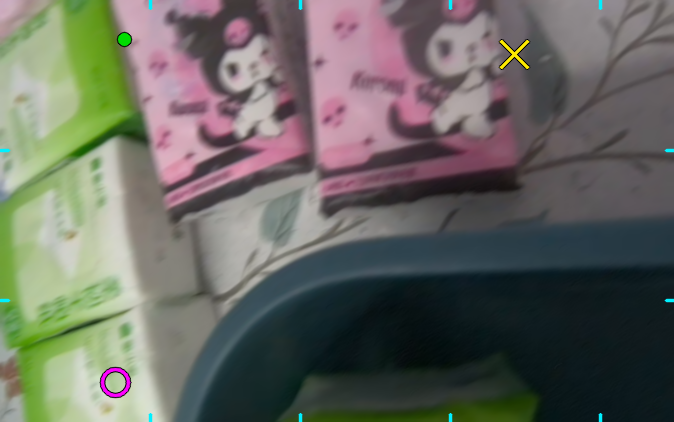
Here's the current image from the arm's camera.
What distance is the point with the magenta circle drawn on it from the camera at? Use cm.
15.4 cm
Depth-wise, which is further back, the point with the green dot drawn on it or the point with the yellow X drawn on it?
the point with the green dot drawn on it
